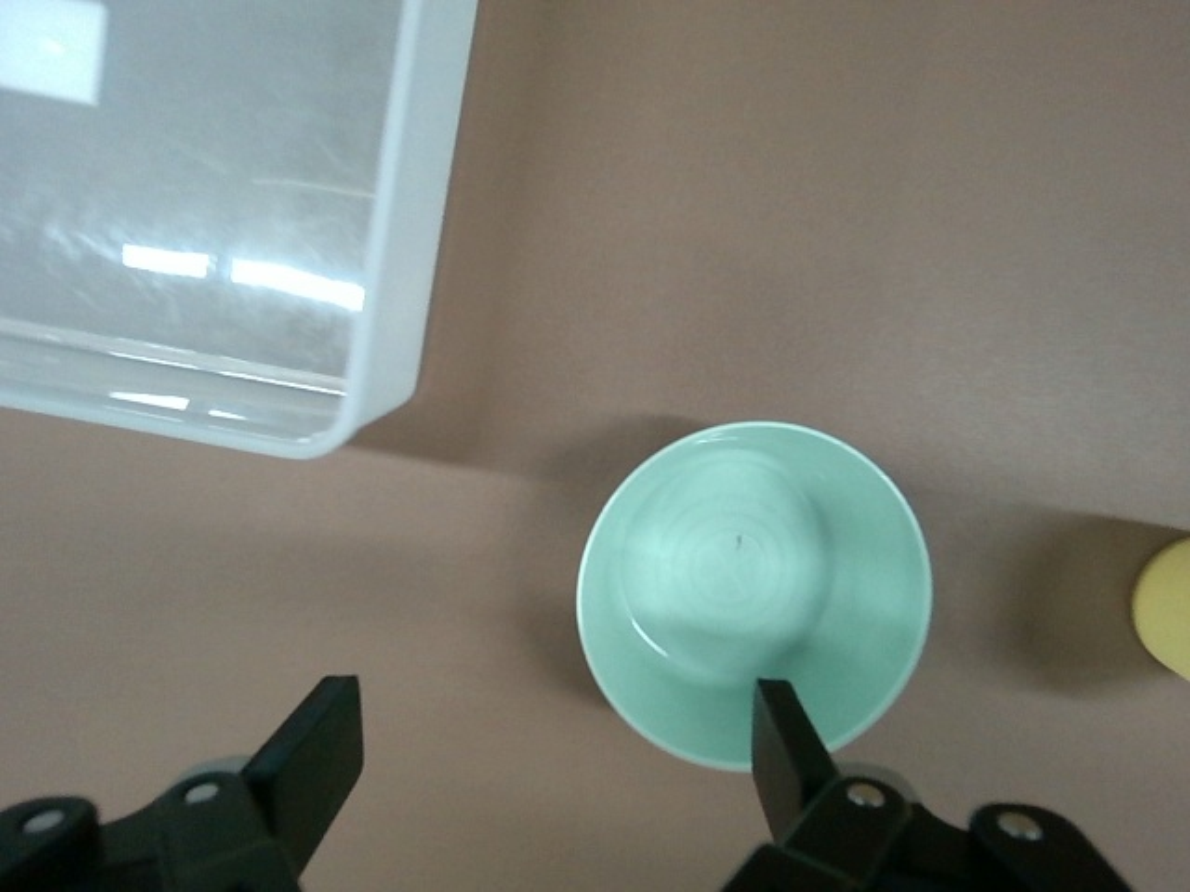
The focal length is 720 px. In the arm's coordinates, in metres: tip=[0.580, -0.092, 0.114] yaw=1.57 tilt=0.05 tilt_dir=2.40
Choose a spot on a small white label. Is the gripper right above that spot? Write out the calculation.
Small white label: at (51, 38)
Going straight down, the gripper lands at: (566, 596)
Gap right in the image ≈ -0.181 m
Gap up in the image ≈ 0.211 m
Image right, in the arm's axes = (cos(yaw), sin(yaw)) = (cos(1.57), sin(1.57)) = (0.001, 1.000)
Image up, in the arm's axes = (-sin(yaw), cos(yaw)) = (-1.000, 0.001)
Move = gap right × image right + gap up × image up = -0.181 × (0.001, 1.000) + 0.211 × (-1.000, 0.001) = (-0.211, -0.181) m
Target = tip + move = (0.580, -0.092) + (-0.211, -0.181) = (0.369, -0.273) m
Distance to move = √((-0.211)² + (-0.181)²) = 0.278 m
Lined up (within 0.02 m)? 0.278 ≥ 0.02, so no
